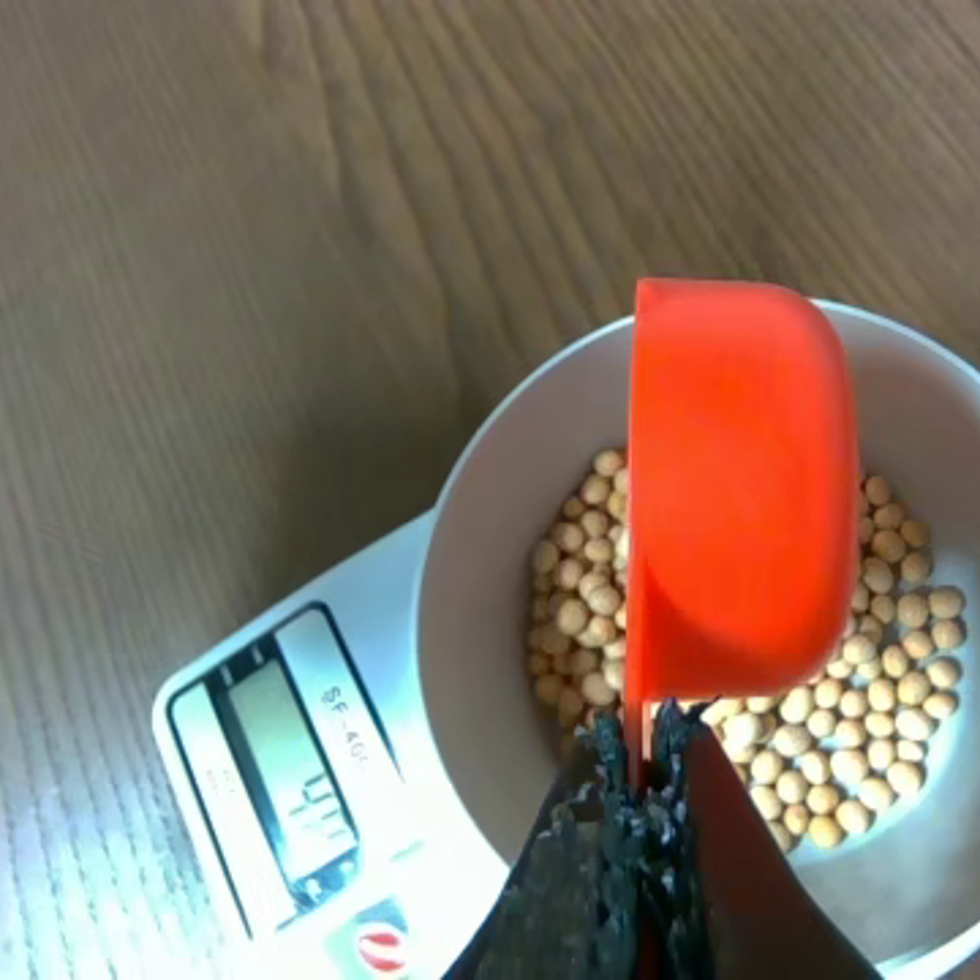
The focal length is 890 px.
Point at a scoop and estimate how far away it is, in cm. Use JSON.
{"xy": [744, 409], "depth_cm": 9.8}
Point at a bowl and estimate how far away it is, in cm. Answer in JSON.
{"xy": [918, 880], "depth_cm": 15.1}
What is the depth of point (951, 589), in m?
0.185
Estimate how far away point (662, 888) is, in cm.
6.6
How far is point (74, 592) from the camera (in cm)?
26.7
